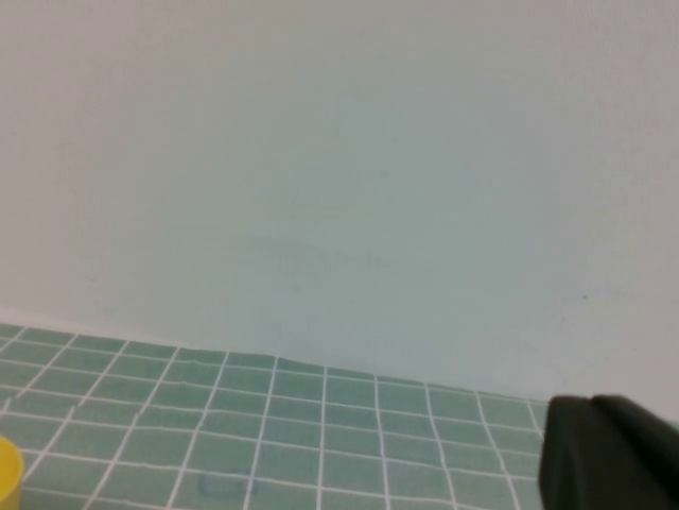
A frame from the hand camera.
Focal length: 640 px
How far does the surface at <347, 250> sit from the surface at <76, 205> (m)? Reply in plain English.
Estimated: 0.251 m.
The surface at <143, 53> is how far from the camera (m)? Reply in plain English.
The surface at <143, 53> sits about 0.541 m away.
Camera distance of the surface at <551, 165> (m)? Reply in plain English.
Looks like 0.555 m.
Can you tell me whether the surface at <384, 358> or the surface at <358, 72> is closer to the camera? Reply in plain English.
That would be the surface at <358, 72>.
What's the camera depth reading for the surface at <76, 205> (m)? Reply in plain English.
About 0.590 m from the camera.
